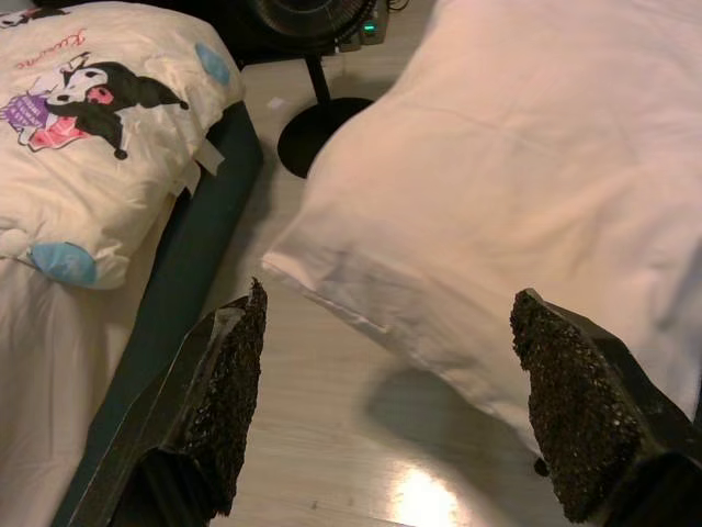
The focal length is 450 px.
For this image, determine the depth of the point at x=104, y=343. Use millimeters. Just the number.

644

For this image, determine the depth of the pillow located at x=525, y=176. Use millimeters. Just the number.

291

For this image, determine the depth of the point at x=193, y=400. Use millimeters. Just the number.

70

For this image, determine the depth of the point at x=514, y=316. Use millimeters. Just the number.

116

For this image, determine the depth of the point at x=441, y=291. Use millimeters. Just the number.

297

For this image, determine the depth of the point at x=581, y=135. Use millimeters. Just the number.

291

